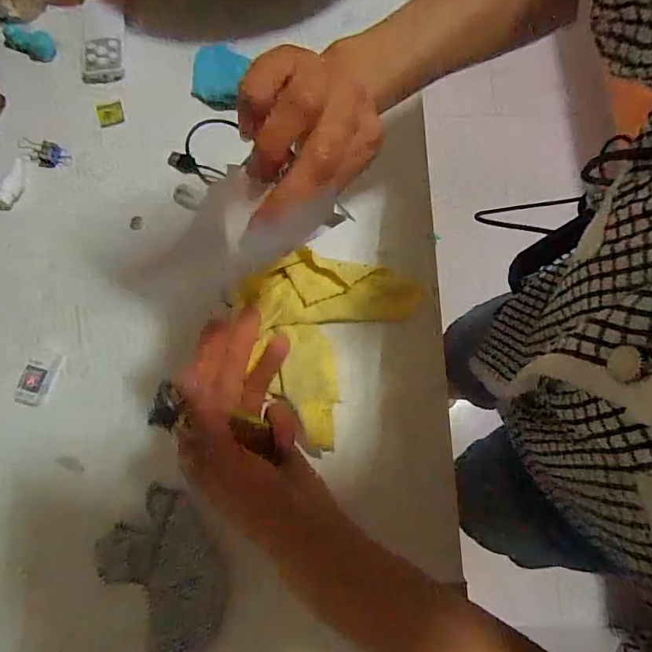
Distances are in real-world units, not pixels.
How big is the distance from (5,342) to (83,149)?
0.666 feet

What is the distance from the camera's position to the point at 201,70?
45.5cm

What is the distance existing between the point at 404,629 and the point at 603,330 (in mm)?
202

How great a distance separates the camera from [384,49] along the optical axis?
0.908 ft

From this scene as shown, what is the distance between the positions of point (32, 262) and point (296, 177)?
357mm

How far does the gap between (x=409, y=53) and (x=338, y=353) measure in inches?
9.04

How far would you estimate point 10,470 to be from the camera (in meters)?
0.38

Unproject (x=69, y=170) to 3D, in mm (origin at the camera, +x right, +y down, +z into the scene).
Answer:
(-258, -157, 459)

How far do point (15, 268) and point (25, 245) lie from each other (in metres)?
0.02

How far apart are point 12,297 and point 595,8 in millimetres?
506

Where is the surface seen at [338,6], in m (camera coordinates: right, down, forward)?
(0.015, -0.352, 0.497)

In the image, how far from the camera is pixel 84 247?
439mm

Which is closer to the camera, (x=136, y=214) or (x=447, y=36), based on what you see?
(x=447, y=36)

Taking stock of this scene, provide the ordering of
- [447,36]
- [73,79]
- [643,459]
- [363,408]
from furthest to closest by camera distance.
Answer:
[73,79] → [363,408] → [447,36] → [643,459]

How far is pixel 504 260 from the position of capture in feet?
2.24

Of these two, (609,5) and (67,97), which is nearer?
(609,5)

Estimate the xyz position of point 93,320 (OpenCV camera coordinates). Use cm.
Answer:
(-21.3, -0.5, 41.8)

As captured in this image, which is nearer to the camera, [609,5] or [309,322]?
[609,5]

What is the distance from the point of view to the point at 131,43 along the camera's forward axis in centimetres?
48.3

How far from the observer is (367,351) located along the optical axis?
0.40 metres

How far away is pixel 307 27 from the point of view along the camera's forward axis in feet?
1.62

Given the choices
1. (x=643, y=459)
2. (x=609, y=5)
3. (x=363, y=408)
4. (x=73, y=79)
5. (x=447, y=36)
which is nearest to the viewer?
(x=643, y=459)

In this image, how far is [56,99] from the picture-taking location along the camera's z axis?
1.556 ft
